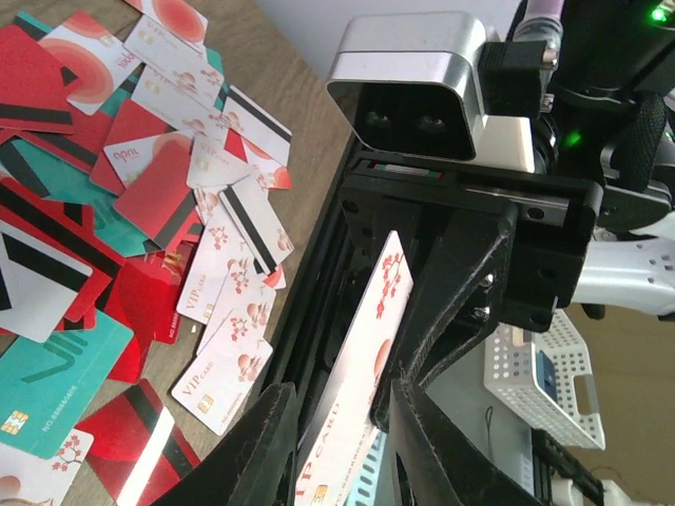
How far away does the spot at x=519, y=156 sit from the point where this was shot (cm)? The spot at x=519, y=156 appears at a camera distance of 15.0 cm.
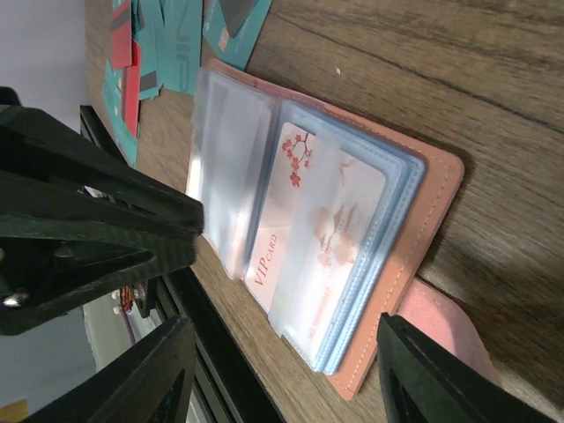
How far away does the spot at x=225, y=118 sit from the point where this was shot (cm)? The spot at x=225, y=118 appears at a camera distance of 16.8 cm.
